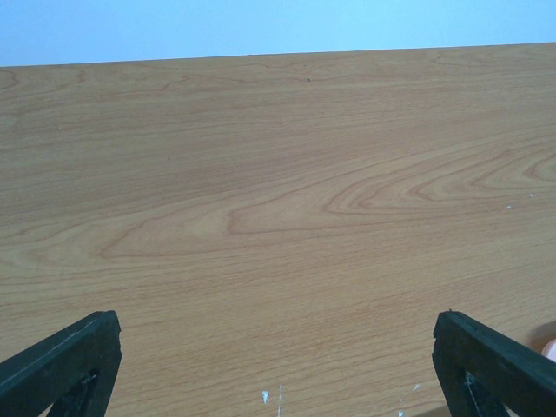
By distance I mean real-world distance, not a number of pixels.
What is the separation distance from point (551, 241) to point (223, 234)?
0.330 metres

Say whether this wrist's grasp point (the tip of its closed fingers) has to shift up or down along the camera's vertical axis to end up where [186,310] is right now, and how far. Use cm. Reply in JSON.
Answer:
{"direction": "down", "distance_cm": 4.5}

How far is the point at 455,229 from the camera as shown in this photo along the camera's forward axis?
33.3 centimetres

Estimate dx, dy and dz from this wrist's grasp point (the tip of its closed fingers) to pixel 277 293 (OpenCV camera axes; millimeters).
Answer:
(2, 35, 189)

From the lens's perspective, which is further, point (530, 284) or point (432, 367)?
point (530, 284)

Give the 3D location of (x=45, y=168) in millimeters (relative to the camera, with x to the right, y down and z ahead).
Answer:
(-204, -37, 299)

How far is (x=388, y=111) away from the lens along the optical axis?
381mm

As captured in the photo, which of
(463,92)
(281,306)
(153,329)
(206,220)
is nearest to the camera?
(153,329)

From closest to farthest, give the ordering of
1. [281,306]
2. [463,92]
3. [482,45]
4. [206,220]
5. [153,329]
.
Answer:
[153,329] → [281,306] → [206,220] → [463,92] → [482,45]

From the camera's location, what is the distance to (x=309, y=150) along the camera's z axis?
1.132 ft

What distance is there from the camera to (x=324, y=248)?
306 millimetres

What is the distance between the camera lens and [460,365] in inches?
3.19

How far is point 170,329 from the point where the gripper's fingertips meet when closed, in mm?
194

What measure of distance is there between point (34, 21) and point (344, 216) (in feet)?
1.112

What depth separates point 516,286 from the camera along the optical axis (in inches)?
12.51

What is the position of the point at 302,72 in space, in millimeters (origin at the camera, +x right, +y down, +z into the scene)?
(32, -157, 386)

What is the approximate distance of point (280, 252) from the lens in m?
0.299

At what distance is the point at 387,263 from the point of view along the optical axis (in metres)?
0.308

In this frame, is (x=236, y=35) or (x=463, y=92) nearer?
(x=236, y=35)

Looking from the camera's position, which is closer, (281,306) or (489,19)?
(281,306)

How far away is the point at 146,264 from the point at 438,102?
14.37 inches

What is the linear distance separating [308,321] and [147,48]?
31.7 cm

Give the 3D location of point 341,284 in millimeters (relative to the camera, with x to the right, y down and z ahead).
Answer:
(58, 64, 295)

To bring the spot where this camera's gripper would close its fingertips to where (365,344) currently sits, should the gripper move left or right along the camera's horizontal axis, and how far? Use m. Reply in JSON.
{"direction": "right", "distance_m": 0.074}

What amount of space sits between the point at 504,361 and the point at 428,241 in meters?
0.277

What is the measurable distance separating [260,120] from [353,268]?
17.4 cm

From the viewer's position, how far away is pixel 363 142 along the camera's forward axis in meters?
0.359
